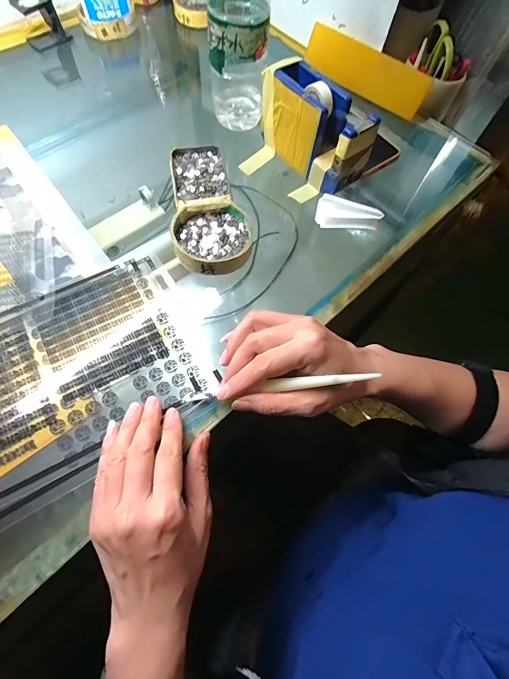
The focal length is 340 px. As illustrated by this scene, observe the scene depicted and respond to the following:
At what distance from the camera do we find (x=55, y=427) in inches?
10.60

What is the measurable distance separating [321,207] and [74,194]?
18.79 inches

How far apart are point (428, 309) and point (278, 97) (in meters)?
1.16

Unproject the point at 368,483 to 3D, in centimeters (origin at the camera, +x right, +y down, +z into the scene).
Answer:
(15.8, 19.9, 46.3)

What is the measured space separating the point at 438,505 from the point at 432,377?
0.11 metres

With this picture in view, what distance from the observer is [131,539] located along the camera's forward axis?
0.693 ft

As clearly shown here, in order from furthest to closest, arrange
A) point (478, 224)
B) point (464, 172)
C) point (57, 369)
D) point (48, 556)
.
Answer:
point (478, 224)
point (464, 172)
point (57, 369)
point (48, 556)

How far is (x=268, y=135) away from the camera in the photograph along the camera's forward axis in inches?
16.11

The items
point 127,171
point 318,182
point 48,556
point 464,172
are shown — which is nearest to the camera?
point 48,556

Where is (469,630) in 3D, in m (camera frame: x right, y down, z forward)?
(0.100, 0.135, 0.156)

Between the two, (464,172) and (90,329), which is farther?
(464,172)

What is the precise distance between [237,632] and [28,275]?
438 millimetres

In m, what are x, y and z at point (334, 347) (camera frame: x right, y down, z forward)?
(0.063, 0.006, 0.263)

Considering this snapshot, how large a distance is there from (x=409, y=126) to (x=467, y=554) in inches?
20.95

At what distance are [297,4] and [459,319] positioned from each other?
1.14 metres

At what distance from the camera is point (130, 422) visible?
26.2 centimetres

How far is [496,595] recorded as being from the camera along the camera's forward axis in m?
0.17

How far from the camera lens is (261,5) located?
1.177ft

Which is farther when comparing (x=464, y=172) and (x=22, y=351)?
(x=464, y=172)

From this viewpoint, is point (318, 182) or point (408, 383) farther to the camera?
point (318, 182)

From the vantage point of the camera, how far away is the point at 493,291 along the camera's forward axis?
118.0 centimetres

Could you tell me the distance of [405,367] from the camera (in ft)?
0.97

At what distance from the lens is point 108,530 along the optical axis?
21.8 centimetres
